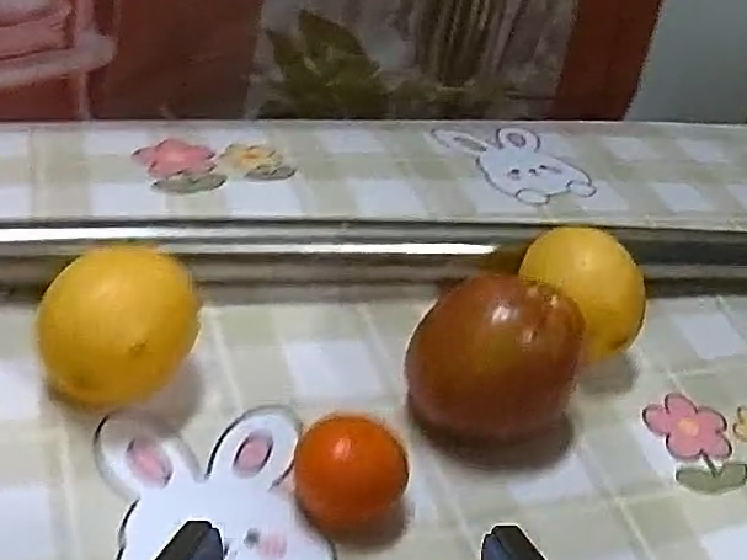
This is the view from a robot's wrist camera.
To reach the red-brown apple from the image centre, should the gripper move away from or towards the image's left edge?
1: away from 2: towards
1: away from
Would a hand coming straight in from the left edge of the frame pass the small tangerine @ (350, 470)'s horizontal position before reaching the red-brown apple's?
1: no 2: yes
2: yes
